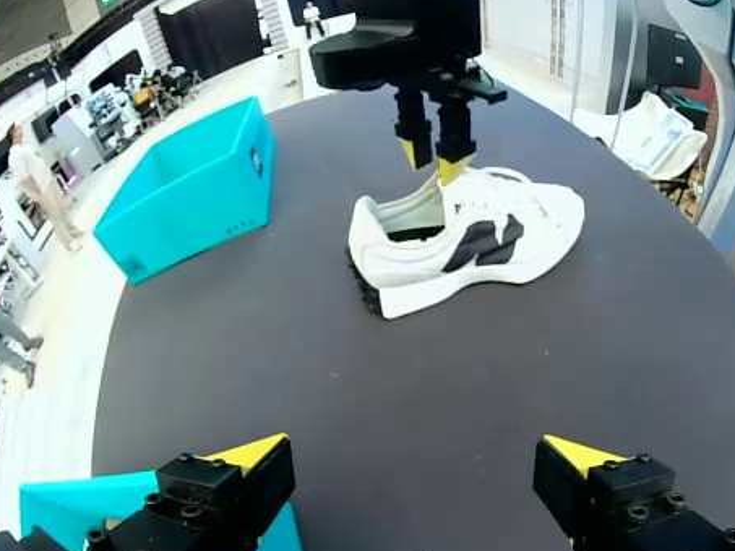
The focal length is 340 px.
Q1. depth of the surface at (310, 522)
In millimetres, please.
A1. Estimated at 239 millimetres.

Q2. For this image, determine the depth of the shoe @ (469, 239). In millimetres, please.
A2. Maybe 315 millimetres.

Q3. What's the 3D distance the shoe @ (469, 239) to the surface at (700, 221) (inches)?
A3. approx 31.8 inches

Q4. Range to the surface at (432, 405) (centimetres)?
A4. I'd estimate 29.0 centimetres.

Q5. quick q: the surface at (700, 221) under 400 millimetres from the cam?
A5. no

